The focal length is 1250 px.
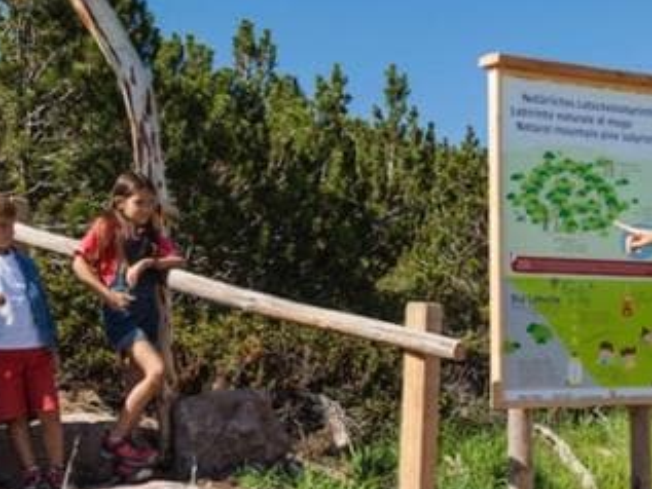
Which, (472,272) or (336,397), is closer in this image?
(336,397)

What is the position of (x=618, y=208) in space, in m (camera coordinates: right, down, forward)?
(1.28, -0.16, 5.41)

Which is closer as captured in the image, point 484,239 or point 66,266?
point 66,266

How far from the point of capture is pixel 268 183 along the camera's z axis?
28.1 ft

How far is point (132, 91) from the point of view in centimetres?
669

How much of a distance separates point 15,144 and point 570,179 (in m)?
3.80

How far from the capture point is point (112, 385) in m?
7.57

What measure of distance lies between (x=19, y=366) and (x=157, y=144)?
5.38 feet

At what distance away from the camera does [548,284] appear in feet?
17.1

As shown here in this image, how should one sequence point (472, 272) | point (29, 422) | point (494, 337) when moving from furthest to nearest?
point (472, 272) > point (29, 422) > point (494, 337)

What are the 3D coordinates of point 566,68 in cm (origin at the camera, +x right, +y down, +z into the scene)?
(104, -76, 533)

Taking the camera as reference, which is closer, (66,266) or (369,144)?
(66,266)

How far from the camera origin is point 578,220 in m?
5.29

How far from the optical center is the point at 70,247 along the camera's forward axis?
6224mm

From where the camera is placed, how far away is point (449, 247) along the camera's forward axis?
521 inches

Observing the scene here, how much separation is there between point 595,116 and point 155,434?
9.38 feet

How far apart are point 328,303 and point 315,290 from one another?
5.1 inches

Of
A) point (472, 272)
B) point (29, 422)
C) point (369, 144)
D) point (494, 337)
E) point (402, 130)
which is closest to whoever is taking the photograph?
point (494, 337)

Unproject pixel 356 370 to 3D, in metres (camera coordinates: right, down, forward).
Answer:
(0.20, 0.82, 8.06)

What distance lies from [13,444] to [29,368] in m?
0.41

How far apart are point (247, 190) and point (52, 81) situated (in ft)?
4.65

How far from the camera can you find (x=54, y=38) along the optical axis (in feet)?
25.8

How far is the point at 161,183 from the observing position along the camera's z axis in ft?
21.5
